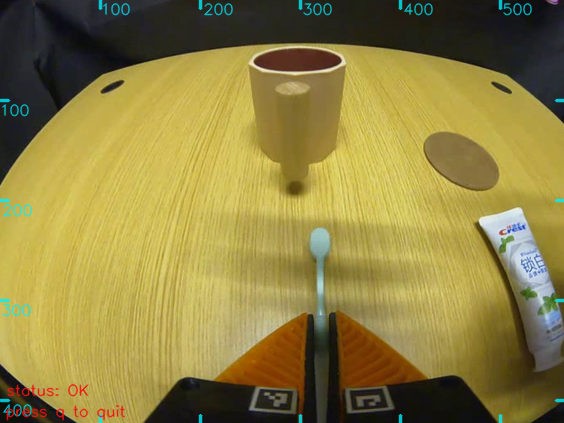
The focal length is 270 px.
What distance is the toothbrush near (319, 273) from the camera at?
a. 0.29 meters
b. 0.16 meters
b
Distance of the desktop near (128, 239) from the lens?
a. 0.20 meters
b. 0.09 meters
a
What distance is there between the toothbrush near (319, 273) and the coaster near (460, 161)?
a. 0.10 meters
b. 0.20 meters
b
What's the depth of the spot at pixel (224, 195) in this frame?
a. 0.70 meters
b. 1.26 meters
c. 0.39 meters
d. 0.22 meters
d
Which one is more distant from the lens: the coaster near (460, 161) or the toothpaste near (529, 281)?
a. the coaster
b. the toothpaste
a
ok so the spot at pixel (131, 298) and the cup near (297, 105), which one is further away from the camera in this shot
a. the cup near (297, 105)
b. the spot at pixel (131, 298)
b
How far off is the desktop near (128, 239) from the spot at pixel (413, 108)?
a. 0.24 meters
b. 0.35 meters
b
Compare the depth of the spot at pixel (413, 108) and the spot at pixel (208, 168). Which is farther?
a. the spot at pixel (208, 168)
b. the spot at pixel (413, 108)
b
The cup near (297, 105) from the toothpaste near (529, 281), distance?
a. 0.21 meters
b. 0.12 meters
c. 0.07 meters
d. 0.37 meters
a
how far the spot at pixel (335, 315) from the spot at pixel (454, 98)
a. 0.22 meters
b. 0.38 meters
b
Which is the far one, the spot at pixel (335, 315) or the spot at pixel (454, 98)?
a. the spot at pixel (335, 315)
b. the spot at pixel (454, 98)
b
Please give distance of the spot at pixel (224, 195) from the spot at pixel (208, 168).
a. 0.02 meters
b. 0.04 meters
b
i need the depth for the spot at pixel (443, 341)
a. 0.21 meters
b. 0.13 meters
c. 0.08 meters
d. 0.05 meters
b
